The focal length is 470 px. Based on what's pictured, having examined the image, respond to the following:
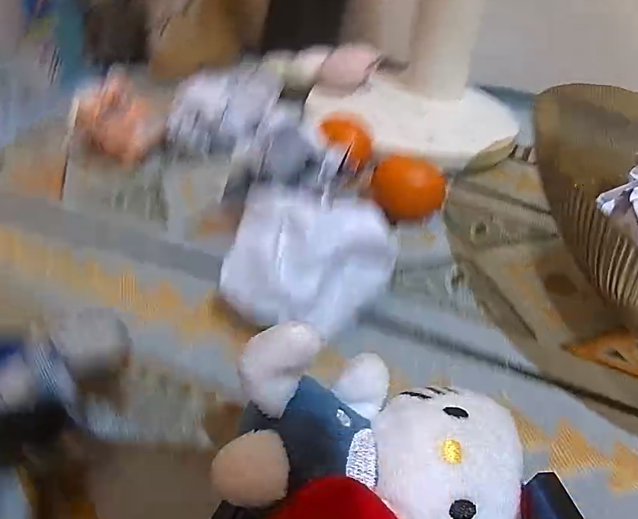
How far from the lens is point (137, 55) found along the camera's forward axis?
46.7 centimetres

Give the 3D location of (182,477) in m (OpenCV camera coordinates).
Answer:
(-0.050, 0.072, 0.145)

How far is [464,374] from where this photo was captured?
0.176 metres

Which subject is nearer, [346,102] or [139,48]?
[346,102]

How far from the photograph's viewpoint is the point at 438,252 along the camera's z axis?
231 mm

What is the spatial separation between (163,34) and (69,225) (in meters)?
0.234

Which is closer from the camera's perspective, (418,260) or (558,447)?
(558,447)

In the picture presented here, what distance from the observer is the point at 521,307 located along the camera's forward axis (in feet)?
0.669

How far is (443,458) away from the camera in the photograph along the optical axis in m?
0.092

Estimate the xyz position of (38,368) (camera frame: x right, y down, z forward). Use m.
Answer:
(-0.095, 0.030, 0.134)

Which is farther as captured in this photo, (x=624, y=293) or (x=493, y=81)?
(x=493, y=81)

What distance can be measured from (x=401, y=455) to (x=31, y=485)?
144 millimetres

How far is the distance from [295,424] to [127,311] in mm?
138

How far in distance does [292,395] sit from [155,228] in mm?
179

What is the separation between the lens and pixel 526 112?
36.9 centimetres

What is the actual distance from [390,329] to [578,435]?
89 millimetres

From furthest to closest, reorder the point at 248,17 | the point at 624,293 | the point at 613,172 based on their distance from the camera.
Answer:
the point at 248,17 > the point at 613,172 > the point at 624,293

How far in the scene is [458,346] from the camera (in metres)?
0.186

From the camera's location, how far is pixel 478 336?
0.624ft

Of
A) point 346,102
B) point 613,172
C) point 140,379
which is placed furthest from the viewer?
point 346,102

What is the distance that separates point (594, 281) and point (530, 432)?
0.068m

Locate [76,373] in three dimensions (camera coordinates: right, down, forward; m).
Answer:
(-0.079, 0.032, 0.133)

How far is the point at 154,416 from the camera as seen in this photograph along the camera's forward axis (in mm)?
163
